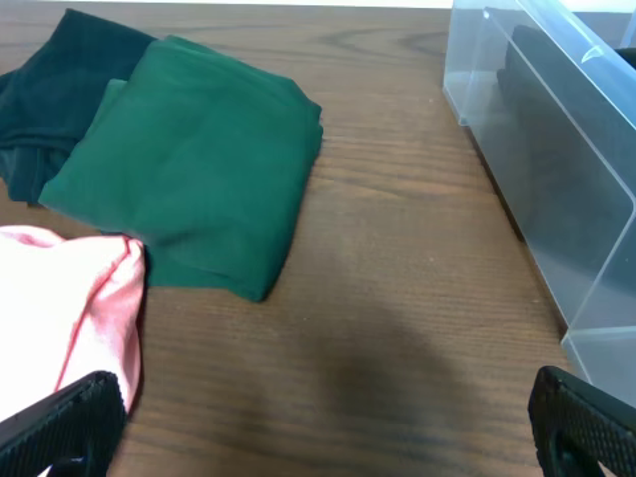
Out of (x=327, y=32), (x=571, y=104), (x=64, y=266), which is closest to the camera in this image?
(x=571, y=104)

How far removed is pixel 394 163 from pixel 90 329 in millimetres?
238

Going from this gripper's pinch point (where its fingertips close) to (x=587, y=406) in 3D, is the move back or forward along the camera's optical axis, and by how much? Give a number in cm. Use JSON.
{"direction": "back", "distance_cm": 2.0}

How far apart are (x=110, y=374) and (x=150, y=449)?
134mm

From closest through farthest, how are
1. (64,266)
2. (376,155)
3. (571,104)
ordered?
1. (571,104)
2. (64,266)
3. (376,155)

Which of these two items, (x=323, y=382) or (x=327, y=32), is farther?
(x=327, y=32)

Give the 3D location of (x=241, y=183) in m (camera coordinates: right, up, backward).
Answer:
(-0.044, 0.032, -0.251)

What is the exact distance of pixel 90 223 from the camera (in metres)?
0.226

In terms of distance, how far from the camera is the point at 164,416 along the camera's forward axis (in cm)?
21.2

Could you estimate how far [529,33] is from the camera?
0.714ft

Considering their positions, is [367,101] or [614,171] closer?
[614,171]

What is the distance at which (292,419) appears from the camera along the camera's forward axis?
210mm

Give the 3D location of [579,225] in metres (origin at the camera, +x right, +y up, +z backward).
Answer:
(0.125, 0.006, -0.205)

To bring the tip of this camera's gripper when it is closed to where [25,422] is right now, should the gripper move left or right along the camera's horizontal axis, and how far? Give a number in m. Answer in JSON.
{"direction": "left", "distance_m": 0.046}

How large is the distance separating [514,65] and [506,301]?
136 millimetres

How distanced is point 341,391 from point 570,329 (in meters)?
0.127

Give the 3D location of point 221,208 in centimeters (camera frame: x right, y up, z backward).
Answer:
(-5.4, 1.7, -24.0)

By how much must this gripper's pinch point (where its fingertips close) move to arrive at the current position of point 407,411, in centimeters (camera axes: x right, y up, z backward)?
(4.6, -5.2, -11.8)

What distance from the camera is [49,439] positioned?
0.233 feet

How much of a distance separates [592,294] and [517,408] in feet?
0.219

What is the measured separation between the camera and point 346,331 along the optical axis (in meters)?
0.242

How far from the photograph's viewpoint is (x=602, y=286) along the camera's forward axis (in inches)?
7.59

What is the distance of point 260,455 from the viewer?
200 mm

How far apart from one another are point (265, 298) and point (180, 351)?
5.6 centimetres

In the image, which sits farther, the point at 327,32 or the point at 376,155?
the point at 327,32

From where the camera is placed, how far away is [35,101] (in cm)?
33.3

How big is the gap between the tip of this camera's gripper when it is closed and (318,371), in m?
0.137
